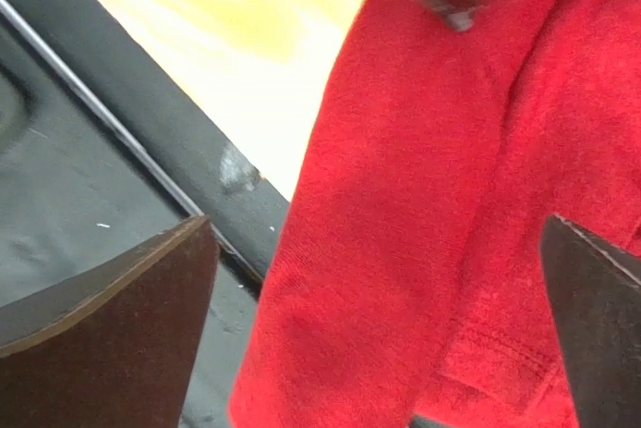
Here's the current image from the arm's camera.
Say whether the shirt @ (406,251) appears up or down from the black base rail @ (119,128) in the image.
Down
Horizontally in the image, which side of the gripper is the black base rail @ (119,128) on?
Left
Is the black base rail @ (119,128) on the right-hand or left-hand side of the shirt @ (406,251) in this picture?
Left
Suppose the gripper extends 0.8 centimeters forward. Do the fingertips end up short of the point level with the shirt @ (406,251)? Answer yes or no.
Yes
